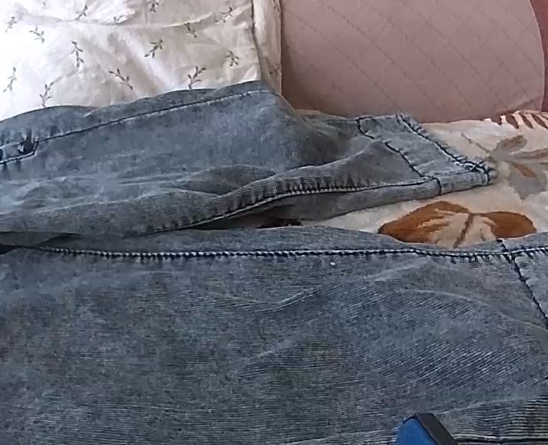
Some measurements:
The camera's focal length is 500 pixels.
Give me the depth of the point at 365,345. 9.5 inches.
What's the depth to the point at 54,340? 9.8 inches.
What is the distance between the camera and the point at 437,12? 21.3 inches.
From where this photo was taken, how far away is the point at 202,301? 10.8 inches.
